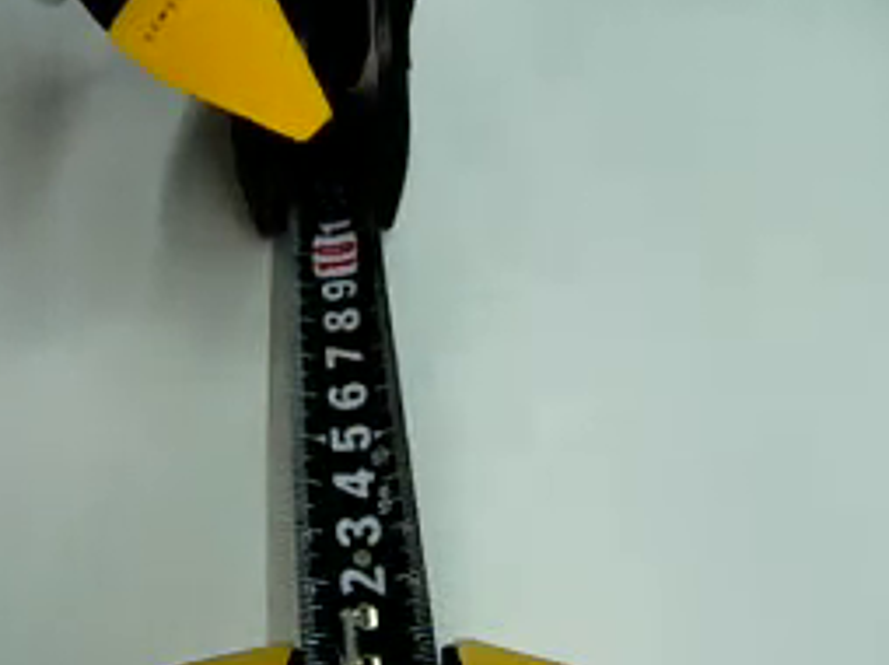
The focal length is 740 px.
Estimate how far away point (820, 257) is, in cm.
20.3
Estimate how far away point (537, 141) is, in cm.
23.2
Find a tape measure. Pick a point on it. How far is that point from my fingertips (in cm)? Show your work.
Where the fingertips would meet: pixel (396, 616), depth ~ 12.5 cm
Tape measure: pixel (358, 558), depth ~ 12.0 cm
Ahead = object depth - fingertip depth = 12.0 - 12.5 = -0.5 cm
Right of the fingertips ~ -0.7 cm
Down from the fingertips ~ -1.4 cm
Total distance = sqrt(ahead**2 + right**2 + down**2) = sqrt((-0.5)**2 + (-0.7)**2 + (-1.4)**2) = 1.6 cm
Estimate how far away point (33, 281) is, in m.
0.20
